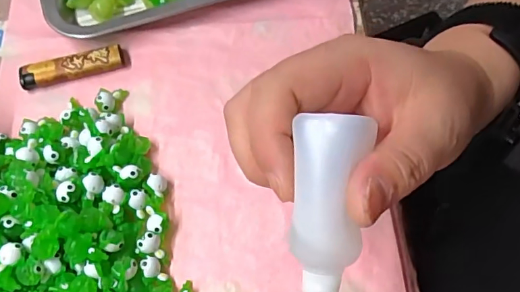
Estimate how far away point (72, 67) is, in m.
0.35
